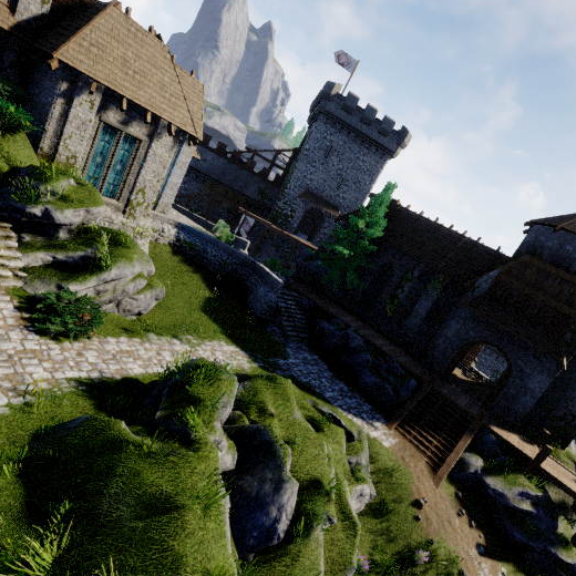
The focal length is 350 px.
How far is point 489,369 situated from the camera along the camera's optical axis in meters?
54.0

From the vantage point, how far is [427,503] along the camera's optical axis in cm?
1431

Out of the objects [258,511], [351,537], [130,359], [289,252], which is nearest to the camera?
[258,511]

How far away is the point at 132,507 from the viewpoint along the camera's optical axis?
241 inches

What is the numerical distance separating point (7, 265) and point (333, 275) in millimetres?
19655

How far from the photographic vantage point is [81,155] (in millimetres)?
17133

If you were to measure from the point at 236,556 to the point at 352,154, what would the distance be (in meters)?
42.5

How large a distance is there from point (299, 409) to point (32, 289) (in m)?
10.4

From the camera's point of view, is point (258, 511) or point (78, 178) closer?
point (258, 511)

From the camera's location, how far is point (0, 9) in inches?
595

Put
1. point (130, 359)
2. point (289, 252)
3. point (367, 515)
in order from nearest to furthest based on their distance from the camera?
point (130, 359) → point (367, 515) → point (289, 252)

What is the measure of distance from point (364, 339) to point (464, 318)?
20.6ft

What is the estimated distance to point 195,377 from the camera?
30.7 feet

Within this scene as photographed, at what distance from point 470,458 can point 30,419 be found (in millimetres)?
17825

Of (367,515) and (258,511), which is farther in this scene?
(367,515)

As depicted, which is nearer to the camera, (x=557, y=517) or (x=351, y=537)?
(x=351, y=537)

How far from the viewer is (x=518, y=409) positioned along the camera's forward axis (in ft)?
64.4

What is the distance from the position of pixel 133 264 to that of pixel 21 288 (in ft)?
11.8

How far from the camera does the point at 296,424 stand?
40.7ft

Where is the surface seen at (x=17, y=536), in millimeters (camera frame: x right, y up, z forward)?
(-4304, -3963, 5677)

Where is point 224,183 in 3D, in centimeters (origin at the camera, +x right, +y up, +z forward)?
(-781, 1293, 4454)

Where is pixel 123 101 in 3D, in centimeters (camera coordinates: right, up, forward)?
(-749, 852, 1671)

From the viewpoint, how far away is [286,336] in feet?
71.3
